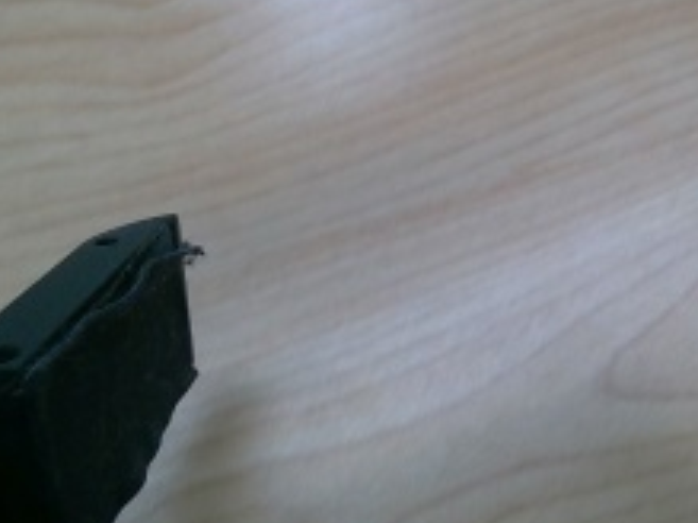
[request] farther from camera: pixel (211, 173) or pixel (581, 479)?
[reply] pixel (211, 173)
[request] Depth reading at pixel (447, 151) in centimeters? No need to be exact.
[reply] 14
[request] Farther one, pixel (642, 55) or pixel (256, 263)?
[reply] pixel (642, 55)
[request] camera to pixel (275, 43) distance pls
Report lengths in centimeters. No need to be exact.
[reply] 16
